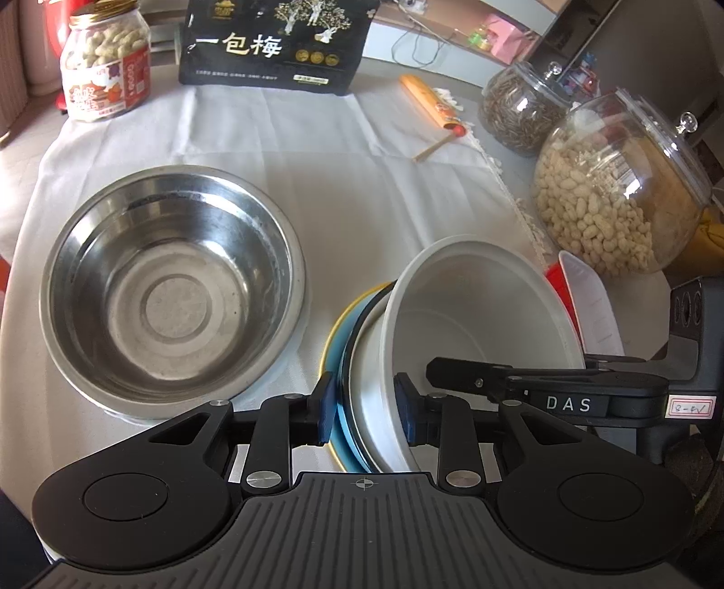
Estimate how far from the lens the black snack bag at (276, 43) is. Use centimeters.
33.0cm
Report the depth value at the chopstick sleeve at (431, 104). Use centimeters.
47.8cm
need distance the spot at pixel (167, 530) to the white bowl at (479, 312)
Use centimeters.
18.4cm
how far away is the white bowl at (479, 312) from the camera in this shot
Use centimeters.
19.0cm
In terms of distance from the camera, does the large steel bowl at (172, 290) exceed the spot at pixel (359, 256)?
no
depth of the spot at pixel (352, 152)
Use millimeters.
369mm
